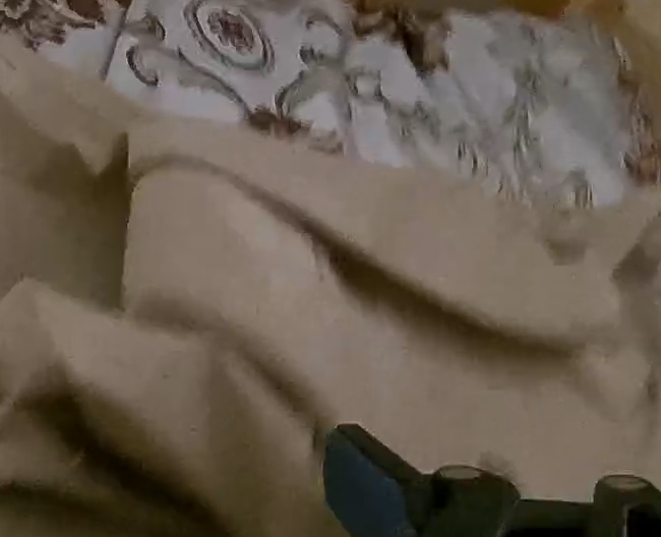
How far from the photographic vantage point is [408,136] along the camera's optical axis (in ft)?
1.547

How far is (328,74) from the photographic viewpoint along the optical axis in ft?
1.582

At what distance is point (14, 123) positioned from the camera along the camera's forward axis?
0.261m

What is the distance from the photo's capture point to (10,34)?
1.115 feet

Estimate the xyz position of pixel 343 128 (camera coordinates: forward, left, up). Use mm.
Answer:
(443, -9, 82)

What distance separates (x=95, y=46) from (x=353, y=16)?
24.9 centimetres

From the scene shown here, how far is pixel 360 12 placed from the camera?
0.573m

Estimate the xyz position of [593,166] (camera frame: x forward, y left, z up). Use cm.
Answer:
(54.3, -20.1, 7.4)

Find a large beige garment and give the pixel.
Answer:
(249, 283)

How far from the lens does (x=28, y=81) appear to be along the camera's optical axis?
27.7cm

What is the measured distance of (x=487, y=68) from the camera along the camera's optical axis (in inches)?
21.97

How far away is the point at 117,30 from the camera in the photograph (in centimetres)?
38.8
